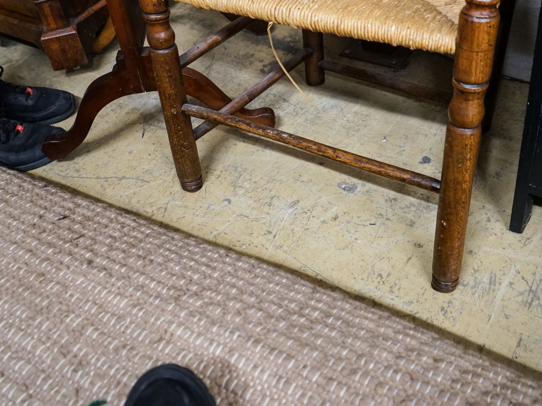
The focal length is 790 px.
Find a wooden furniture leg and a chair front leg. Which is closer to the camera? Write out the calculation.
Wooden furniture leg: at (90, 110), depth ≈ 133.0 cm
Chair front leg: at (174, 105), depth ≈ 118.0 cm
Depths: 118.0 < 133.0
Answer: chair front leg
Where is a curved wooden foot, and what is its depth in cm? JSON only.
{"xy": [124, 88], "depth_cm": 134.4}
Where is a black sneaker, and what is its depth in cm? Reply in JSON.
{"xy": [7, 142], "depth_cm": 137.5}
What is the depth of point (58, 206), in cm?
115.1
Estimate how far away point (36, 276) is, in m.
1.035
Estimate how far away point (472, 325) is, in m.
1.062
